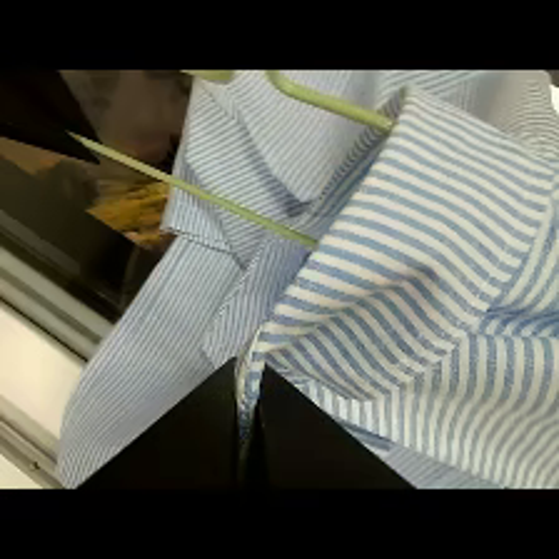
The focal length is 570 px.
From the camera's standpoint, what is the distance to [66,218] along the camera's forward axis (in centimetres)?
50.2

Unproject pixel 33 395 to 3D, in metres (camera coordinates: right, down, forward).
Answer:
(-0.186, 0.076, 0.512)

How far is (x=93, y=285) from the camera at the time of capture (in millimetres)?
499

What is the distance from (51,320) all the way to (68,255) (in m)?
0.060

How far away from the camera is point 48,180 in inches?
19.83

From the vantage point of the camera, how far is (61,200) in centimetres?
50.2

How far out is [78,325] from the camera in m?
0.503

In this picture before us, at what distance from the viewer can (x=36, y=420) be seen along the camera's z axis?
512mm

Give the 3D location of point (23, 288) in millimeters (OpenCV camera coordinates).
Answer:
(-197, -20, 515)

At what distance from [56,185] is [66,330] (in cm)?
12.7

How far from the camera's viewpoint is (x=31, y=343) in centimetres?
51.3

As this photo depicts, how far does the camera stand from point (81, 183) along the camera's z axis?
49.2 cm

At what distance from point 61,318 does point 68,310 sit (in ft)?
0.033

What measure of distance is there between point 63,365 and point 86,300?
2.41 inches

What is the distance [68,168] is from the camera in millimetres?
497

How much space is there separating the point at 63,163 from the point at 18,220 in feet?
0.221

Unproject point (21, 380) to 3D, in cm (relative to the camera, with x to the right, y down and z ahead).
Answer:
(-19.9, 6.3, 51.5)
